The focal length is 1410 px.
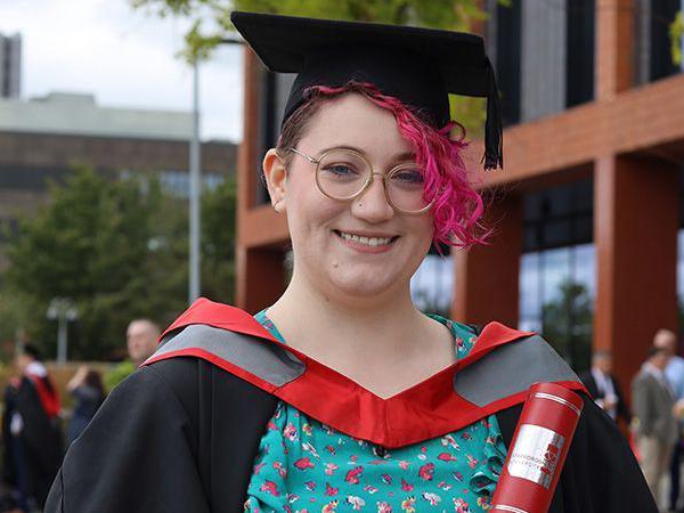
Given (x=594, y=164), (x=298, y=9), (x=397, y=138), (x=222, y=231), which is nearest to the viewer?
(x=397, y=138)

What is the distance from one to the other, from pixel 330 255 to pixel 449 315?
2920cm

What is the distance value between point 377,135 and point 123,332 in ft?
147

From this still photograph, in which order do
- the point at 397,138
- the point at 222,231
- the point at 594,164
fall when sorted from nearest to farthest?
the point at 397,138
the point at 594,164
the point at 222,231

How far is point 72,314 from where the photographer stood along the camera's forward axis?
45.6 metres

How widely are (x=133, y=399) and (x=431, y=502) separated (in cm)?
53

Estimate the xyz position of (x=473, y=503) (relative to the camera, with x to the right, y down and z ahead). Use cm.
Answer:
(23, 42, 241)

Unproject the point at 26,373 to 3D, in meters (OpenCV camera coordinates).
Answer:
(-3.14, 1.16, 14.08)

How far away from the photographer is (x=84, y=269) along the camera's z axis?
45.3 metres

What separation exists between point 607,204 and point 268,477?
19451 mm

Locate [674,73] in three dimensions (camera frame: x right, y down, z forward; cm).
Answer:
(515, -284, 2185)

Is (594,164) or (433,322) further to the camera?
(594,164)

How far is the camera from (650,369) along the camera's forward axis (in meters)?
13.7

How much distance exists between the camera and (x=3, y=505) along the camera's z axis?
15.7m

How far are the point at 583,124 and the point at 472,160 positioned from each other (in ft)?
64.5

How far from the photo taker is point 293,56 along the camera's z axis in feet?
8.90

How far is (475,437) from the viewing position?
2.49m

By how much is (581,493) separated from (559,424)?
0.30 metres

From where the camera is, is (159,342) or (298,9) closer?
(159,342)

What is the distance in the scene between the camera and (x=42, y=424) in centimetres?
1388

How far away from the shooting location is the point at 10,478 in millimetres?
15225

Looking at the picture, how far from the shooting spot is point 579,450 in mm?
2551
